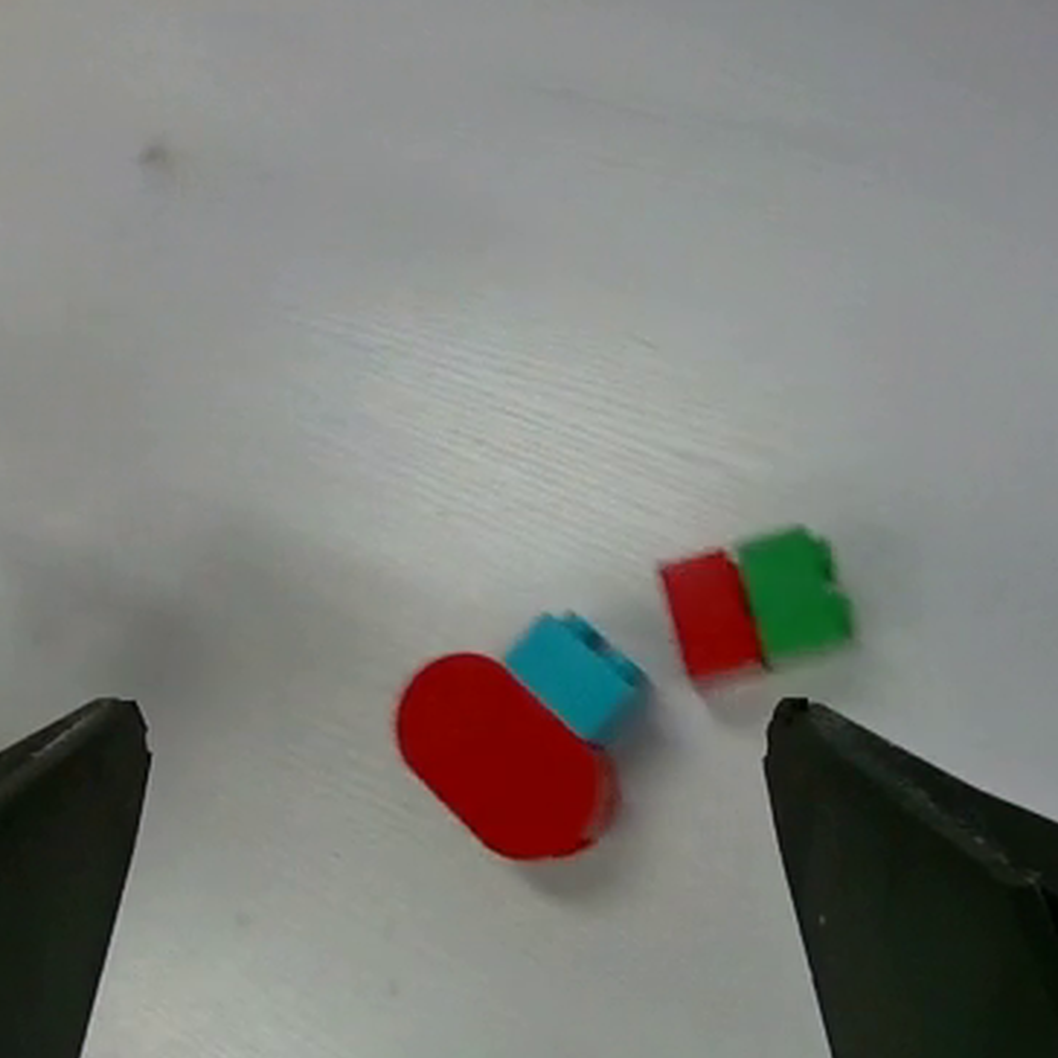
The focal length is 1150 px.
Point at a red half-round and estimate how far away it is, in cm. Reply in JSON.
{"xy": [533, 789], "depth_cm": 30.0}
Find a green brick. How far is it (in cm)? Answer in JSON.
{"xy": [797, 606], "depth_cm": 29.0}
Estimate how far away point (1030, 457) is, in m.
0.309
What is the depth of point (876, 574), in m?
0.315
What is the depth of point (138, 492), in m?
0.396
